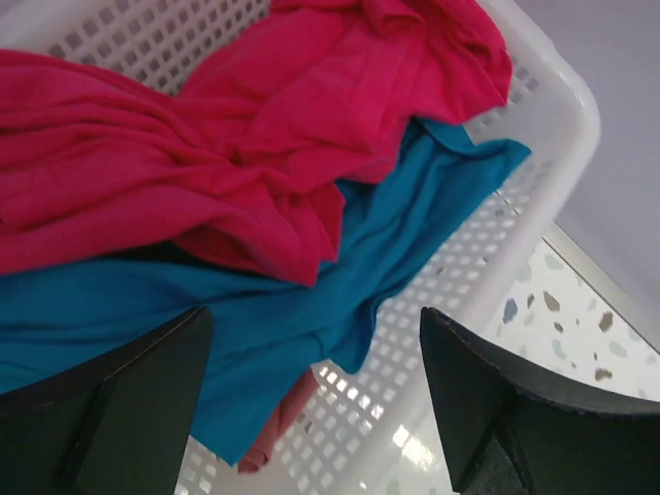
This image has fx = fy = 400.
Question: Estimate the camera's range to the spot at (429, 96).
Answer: 9.9 inches

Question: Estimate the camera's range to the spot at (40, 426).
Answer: 2.4 inches

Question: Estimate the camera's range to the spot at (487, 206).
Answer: 10.3 inches

